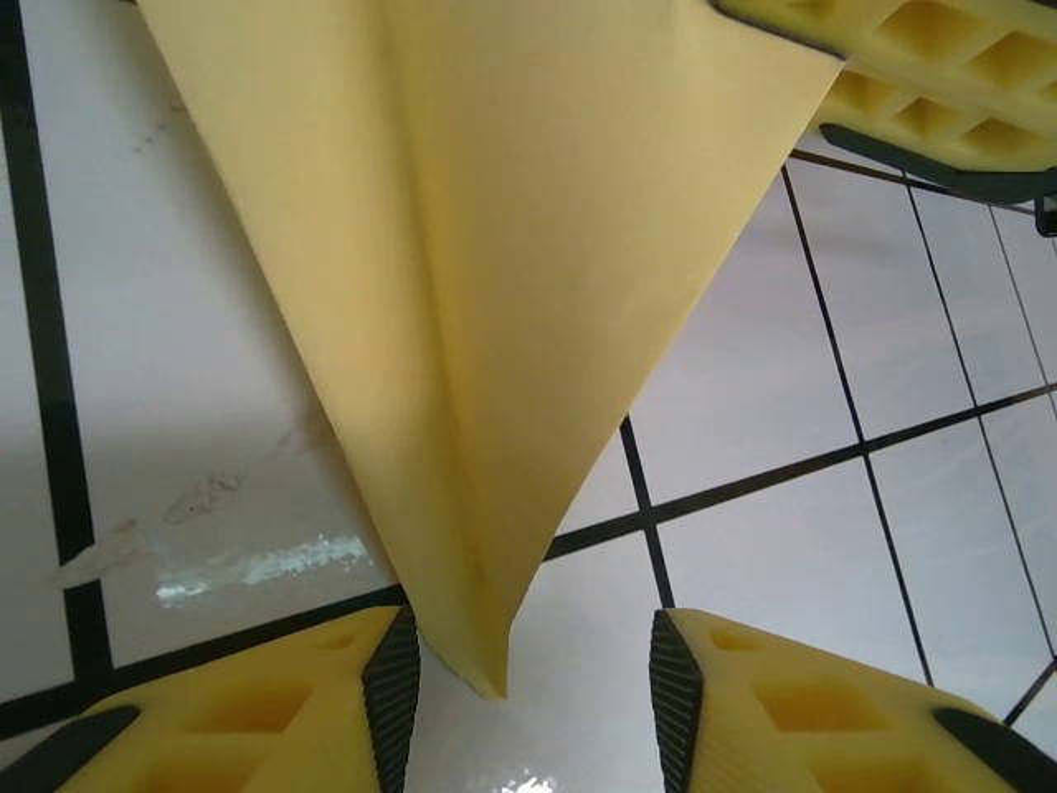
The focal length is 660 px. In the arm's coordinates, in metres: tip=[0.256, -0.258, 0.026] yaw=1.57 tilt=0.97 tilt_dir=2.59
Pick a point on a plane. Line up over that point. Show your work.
Plane: pixel (496, 298)
Going straight down, the gripper lands at: (485, 635)
Error right in the image ~ -0.012 m
Error up in the image ~ 0.048 m
Image right, in the arm's axes = (cos(yaw), sin(yaw)) = (cos(1.57), sin(1.57)) = (0.001, 1.000)
Image up, in the arm's axes = (-sin(yaw), cos(yaw)) = (-1.000, 0.001)
Move = error right * image right + error up * image up = -0.012 * (0.001, 1.000) + 0.048 * (-1.000, 0.001) = (-0.048, -0.012) m
Target = tip + move = (0.256, -0.258) + (-0.048, -0.012) = (0.208, -0.270) m
Length of the move = sqrt((-0.048)**2 + (-0.012)**2) = 0.049 m
Lined up already (within 0.02 m)? 0.049 >= 0.02, so no
